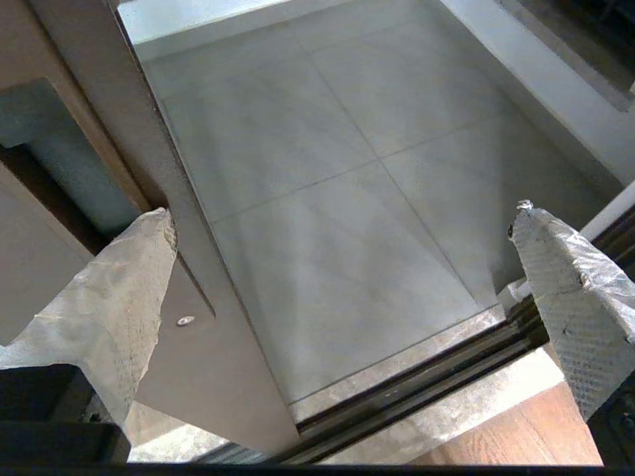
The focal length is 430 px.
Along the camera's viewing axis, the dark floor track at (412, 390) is 3.8 feet out.
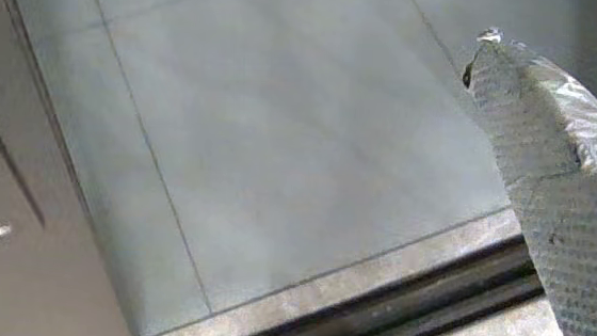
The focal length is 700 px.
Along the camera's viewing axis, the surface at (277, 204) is 4.3 feet out.
